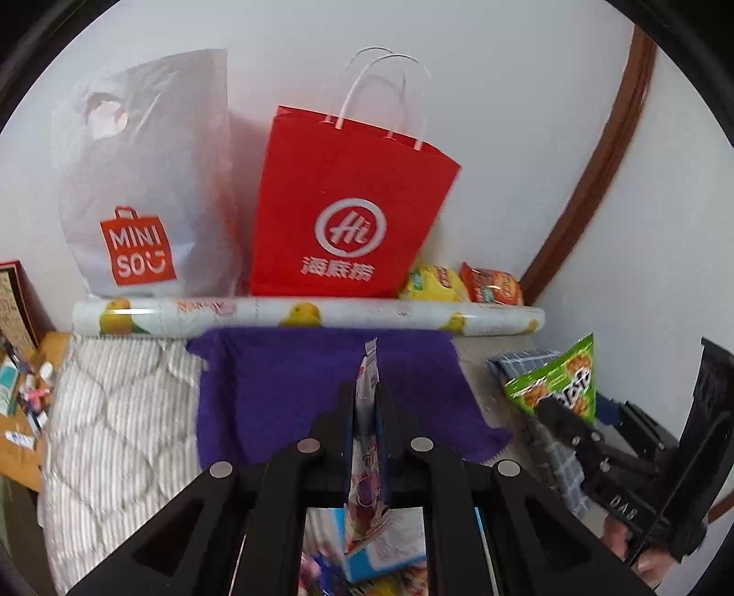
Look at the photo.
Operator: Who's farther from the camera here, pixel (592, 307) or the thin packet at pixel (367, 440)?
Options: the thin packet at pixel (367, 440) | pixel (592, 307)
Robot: pixel (592, 307)
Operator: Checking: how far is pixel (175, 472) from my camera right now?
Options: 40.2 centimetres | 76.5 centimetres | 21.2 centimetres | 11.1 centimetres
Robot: 21.2 centimetres
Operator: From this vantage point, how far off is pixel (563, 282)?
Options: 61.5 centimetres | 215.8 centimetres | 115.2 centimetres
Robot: 61.5 centimetres
